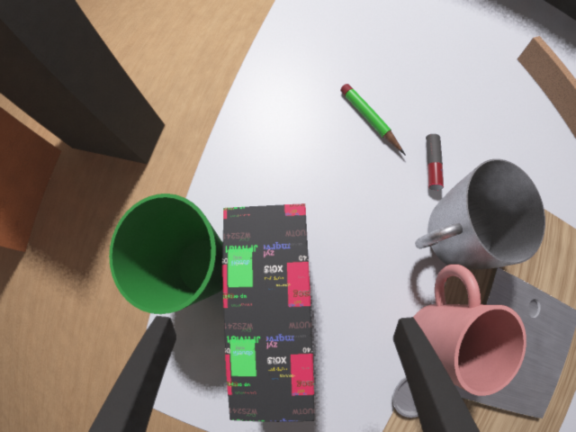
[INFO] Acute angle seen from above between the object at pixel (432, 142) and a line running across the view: 83°
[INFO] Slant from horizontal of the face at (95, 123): 90°
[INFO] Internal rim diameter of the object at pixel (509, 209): 9 cm
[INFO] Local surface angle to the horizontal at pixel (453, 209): 89°
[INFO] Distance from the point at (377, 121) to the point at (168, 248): 27 cm
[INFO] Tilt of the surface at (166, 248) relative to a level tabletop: 83°
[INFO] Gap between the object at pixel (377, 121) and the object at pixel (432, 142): 3 cm
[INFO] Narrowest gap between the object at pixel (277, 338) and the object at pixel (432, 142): 15 cm
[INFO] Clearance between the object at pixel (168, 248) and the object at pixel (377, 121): 21 cm
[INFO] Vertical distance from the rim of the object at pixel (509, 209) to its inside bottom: 9 cm
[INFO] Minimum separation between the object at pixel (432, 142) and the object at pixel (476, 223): 1 cm
